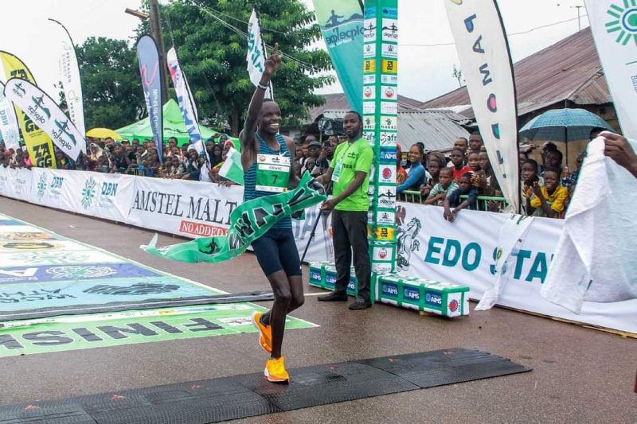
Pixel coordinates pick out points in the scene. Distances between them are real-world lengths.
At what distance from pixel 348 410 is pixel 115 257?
26.7ft

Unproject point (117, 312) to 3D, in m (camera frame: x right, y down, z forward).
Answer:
(-2.12, 1.06, 7.66)

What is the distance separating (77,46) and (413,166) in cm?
6022

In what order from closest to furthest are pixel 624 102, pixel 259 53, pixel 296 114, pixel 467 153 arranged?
pixel 624 102 < pixel 467 153 < pixel 259 53 < pixel 296 114

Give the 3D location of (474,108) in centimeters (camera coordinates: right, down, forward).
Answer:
(184, -122, 853)

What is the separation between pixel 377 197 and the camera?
336 inches

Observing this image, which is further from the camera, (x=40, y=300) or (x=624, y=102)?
(x=40, y=300)

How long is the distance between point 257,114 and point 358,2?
14.0ft

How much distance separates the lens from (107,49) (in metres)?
63.8

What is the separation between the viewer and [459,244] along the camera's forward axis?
9031mm

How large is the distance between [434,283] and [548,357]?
192 cm

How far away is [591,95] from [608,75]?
29.8ft

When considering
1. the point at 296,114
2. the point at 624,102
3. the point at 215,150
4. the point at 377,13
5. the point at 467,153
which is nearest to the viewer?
the point at 624,102

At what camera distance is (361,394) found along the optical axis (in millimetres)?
5137

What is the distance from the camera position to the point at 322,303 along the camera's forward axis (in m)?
8.48

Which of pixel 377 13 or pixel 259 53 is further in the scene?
pixel 259 53

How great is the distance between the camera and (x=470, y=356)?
20.5 feet

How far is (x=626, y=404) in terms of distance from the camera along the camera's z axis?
5109 mm

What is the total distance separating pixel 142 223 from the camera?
1642 centimetres

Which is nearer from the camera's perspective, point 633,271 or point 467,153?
point 633,271

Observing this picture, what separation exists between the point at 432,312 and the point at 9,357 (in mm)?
4214

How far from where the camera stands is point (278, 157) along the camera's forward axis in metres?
5.62

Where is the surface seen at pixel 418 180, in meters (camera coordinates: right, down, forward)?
(1.45, -0.45, 10.55)
